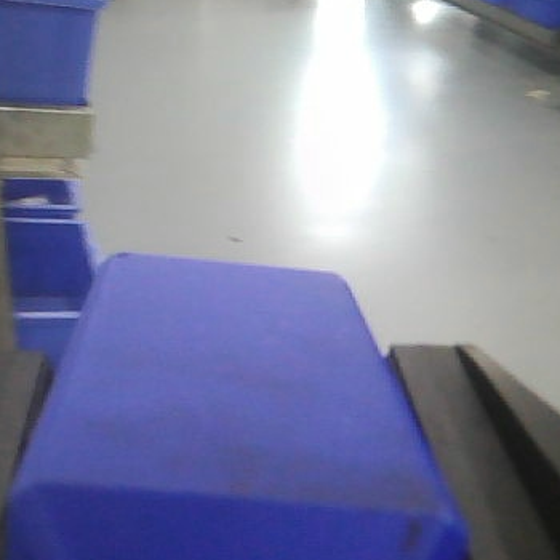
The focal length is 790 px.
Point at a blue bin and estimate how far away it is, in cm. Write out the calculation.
Pixel: (226, 448)
Edge pixels: (37, 425), (416, 425)
Apparent size = 416 - 37 = 379 px
Actual size ≈ 4.1 cm
Distance = focal length · actual size / apparent size = 790 · 4.1 / 379 = 8.5 cm
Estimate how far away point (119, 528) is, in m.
0.071
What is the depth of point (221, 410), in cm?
8.5
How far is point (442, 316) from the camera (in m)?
2.103
